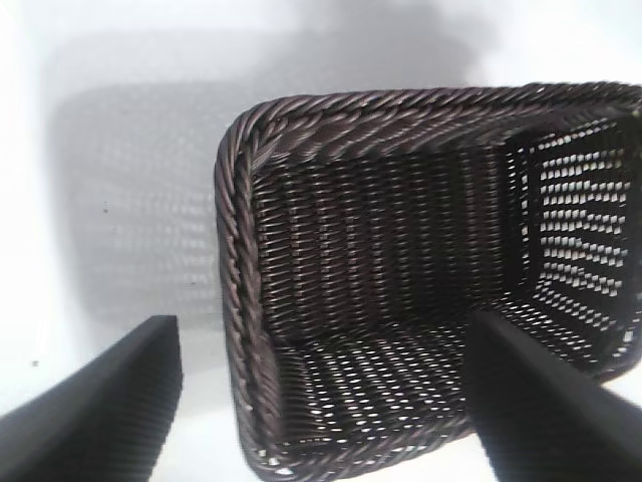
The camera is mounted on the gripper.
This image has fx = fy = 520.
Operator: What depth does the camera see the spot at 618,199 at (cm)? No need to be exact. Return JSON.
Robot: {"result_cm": 34}
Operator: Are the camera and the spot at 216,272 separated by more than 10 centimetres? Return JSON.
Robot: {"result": true}
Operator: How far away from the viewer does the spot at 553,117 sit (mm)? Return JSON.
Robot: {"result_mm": 320}
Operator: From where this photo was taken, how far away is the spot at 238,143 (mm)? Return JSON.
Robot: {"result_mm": 223}
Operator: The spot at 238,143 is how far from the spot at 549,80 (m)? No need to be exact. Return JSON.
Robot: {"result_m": 0.30}
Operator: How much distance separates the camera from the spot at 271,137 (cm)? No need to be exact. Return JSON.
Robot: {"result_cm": 23}
